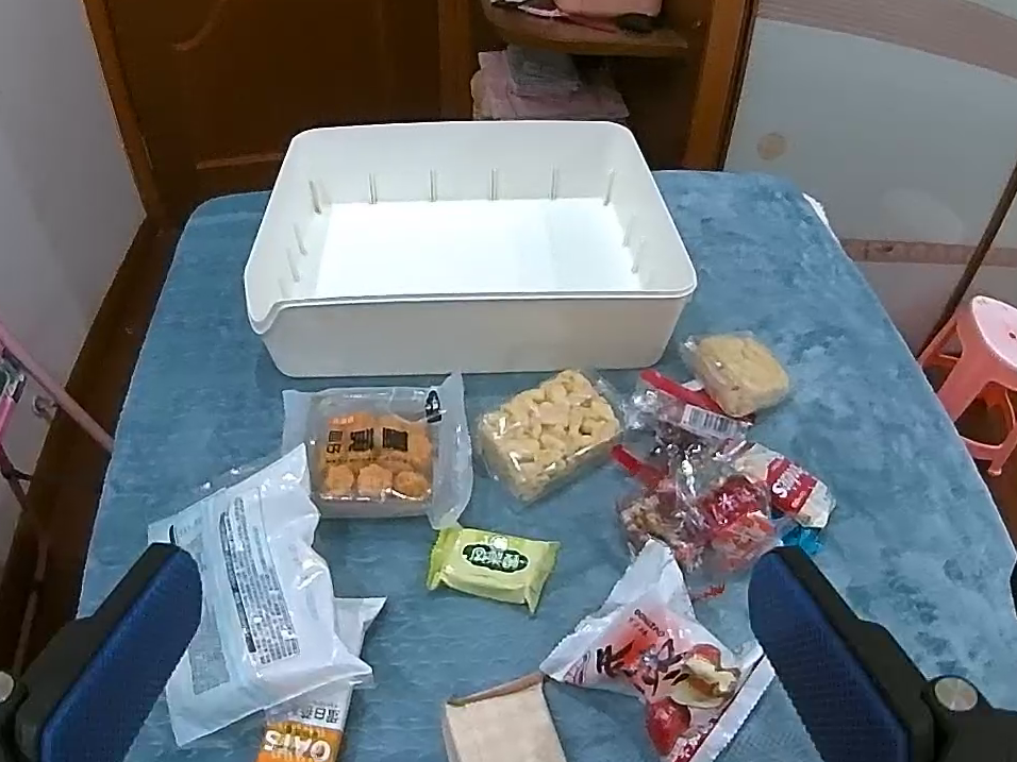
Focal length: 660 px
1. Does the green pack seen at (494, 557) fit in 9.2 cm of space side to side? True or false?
True
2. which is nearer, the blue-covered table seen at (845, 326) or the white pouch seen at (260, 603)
The white pouch
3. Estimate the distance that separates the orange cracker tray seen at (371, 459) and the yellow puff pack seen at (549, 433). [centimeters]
11.6 cm
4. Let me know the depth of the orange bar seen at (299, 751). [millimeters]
292 mm
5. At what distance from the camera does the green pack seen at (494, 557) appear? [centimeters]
37.5 cm
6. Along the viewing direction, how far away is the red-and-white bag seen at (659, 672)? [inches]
11.0 in
